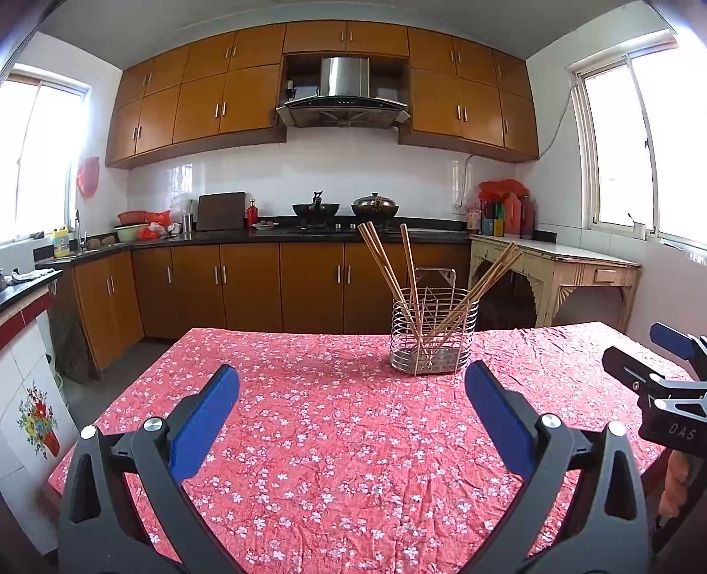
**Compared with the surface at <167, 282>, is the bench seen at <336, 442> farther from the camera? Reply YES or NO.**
NO

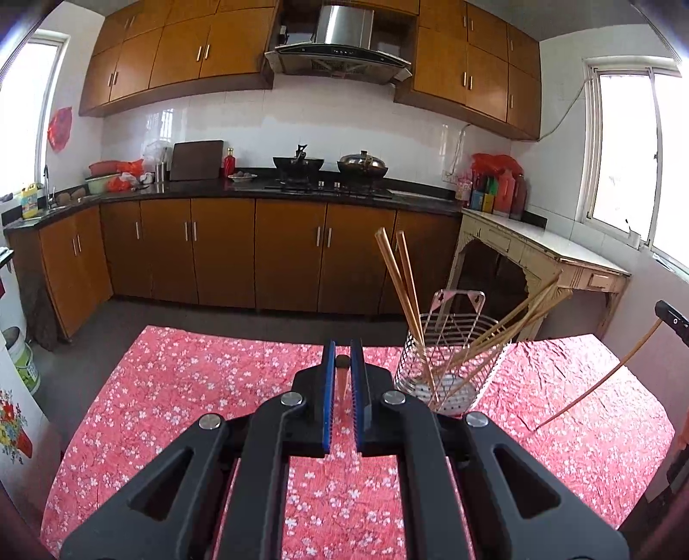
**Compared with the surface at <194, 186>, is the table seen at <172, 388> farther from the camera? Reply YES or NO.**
NO

